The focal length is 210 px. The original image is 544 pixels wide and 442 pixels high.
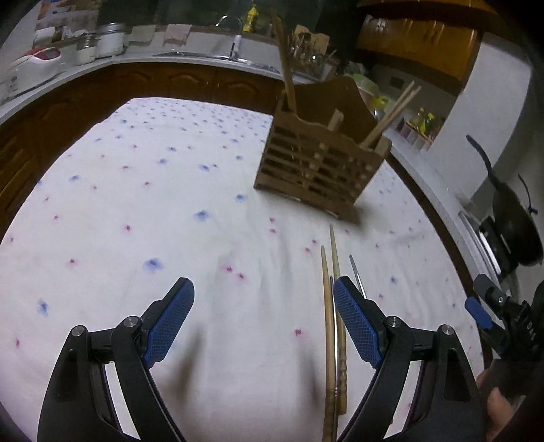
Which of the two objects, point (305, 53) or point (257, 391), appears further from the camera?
point (305, 53)

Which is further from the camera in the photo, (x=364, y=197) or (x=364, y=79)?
(x=364, y=79)

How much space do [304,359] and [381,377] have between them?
13.0 cm

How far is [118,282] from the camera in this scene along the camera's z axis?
0.488 ft

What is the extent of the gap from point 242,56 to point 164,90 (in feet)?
2.34

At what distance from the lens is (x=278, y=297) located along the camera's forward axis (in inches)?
7.46

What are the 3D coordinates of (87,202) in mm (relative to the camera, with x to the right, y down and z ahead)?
(-209, -26, 186)

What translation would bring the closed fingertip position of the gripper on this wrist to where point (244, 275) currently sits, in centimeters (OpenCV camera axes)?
(-1.7, 1.5, 6.5)

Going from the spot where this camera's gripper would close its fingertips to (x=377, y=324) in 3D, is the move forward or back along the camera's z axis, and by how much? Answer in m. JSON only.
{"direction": "back", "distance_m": 0.062}

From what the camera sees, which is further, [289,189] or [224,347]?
[289,189]

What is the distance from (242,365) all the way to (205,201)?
0.599 feet

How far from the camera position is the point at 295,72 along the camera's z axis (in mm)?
1259

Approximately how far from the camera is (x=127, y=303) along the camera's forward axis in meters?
0.14

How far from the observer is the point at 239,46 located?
1128mm

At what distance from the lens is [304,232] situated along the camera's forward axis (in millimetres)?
257

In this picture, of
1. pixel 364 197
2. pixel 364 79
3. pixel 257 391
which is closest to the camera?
pixel 257 391

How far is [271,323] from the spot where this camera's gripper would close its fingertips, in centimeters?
6.7

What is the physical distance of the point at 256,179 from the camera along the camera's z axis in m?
0.28

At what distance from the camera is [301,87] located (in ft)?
0.76

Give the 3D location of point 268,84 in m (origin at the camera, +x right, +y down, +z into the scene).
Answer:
(0.035, -0.806, 1.023)

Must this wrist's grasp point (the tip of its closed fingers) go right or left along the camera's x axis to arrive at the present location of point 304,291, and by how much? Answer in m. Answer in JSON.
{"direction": "right", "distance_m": 0.043}

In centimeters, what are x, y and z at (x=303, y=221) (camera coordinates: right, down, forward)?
(5.3, -0.3, 27.0)

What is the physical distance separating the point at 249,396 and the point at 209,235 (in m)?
0.16

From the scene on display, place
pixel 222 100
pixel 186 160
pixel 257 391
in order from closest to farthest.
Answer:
pixel 257 391, pixel 186 160, pixel 222 100

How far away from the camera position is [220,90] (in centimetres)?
103.6

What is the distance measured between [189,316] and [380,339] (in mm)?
143

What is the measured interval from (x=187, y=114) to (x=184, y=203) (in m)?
0.29
